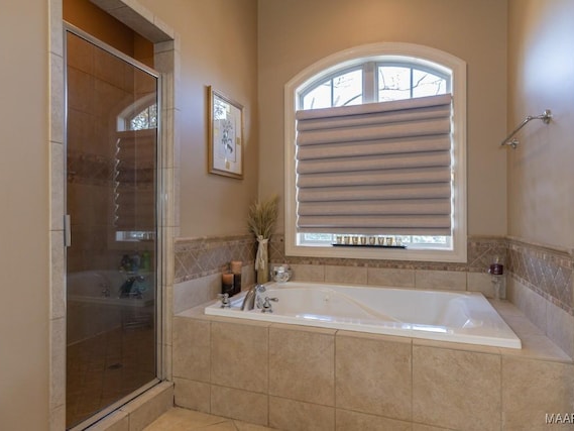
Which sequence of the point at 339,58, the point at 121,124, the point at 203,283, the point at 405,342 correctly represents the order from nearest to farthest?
the point at 405,342 < the point at 121,124 < the point at 203,283 < the point at 339,58

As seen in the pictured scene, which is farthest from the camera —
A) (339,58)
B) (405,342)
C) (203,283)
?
(339,58)

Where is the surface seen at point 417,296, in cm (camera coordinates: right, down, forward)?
(94, 58, 257)

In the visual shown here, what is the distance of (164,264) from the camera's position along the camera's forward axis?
2.12 meters

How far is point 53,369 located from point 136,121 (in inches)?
51.4

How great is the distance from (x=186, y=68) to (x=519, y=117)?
2.12 m

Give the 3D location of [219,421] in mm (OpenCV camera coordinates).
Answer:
(-367, 1117, 1934)

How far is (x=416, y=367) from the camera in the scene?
5.34ft

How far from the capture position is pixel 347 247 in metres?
2.92

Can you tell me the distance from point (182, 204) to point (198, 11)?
1.30 meters

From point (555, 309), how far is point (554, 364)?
0.28 metres

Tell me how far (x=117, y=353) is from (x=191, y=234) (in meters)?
0.78

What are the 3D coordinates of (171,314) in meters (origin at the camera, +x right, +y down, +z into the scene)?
(-0.68, 0.59, 2.11)

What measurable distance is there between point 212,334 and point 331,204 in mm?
1450

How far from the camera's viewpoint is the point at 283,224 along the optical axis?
3.10 meters

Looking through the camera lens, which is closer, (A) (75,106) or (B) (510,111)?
(A) (75,106)

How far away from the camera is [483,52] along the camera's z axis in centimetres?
260

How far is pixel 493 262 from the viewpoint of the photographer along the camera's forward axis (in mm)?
2539

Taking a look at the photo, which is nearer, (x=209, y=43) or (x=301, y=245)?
(x=209, y=43)

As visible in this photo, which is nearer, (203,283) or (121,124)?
(121,124)

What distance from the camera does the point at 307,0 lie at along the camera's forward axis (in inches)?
120

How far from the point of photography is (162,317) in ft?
6.97

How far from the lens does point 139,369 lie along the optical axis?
2019 millimetres
